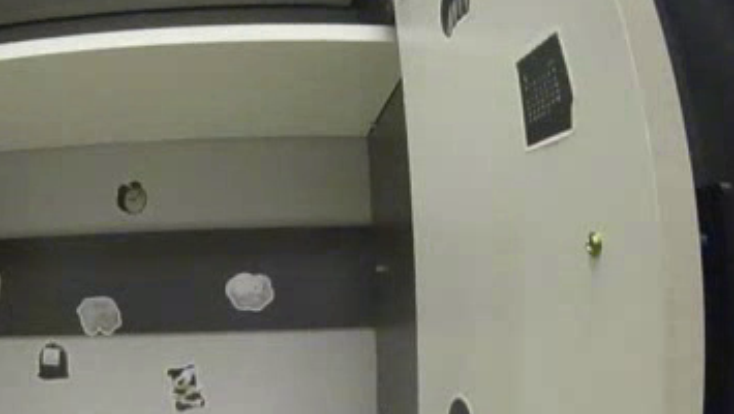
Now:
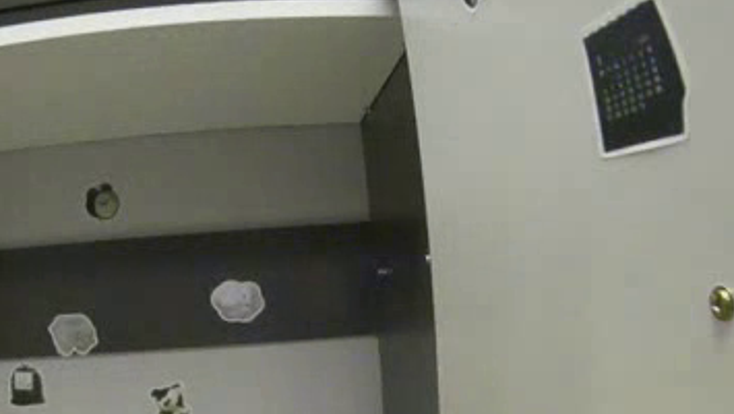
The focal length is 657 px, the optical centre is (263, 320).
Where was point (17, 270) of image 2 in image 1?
[51, 255]
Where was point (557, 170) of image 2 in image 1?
[497, 165]
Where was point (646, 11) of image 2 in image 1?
[553, 41]
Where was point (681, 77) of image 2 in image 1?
[570, 88]
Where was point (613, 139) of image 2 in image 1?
[531, 136]
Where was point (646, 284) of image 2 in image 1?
[551, 242]
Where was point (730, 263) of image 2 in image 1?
[600, 219]
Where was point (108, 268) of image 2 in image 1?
[134, 257]
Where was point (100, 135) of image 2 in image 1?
[133, 137]
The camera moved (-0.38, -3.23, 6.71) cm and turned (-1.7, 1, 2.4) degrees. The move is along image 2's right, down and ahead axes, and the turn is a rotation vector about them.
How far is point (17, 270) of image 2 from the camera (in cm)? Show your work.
Match in image 1: (51, 255)
Lens distortion: too large to triangulate
Depth ≈ 61.1 cm
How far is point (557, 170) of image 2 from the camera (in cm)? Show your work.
Match in image 1: (497, 165)
Lens distortion: too large to triangulate
Depth ≈ 20.2 cm
